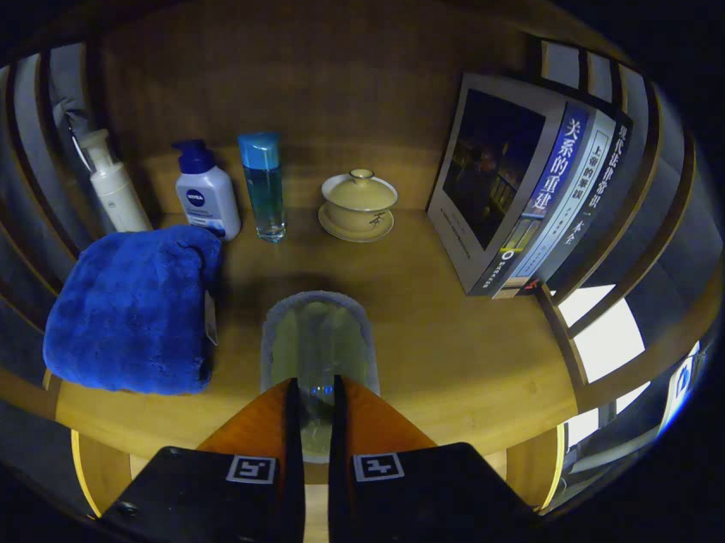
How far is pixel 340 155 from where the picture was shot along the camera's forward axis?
30.5cm

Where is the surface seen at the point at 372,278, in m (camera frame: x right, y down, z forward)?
(0.010, 0.008, 0.266)

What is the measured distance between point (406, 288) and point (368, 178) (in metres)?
0.134

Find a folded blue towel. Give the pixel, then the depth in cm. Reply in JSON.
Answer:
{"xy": [132, 312], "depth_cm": 14.6}

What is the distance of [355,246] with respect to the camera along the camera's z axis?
11.61 inches

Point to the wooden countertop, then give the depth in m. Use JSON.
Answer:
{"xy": [446, 355], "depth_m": 0.216}

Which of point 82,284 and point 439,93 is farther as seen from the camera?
point 439,93

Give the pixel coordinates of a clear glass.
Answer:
[317,355]

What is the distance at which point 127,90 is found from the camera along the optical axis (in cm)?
17.1

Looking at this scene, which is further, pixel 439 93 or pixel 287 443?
pixel 439 93

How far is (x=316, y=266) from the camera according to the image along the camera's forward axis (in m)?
0.269

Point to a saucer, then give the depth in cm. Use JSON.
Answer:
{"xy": [356, 236], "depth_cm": 29.9}

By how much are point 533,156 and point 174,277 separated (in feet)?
0.959

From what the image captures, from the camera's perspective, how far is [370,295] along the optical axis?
0.826 feet

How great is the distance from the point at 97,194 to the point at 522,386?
0.513 meters

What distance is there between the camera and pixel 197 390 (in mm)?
155

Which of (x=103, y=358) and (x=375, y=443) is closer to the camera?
(x=375, y=443)

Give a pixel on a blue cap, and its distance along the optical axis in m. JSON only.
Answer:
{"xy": [195, 161], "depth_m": 0.220}

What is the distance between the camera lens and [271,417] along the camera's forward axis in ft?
0.309

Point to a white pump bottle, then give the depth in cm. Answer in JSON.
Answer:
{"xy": [115, 183], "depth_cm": 21.1}

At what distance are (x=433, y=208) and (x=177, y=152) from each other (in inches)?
13.65

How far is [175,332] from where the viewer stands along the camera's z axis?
15.7 cm

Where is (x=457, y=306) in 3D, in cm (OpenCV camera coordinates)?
(9.2, 3.8, 25.5)
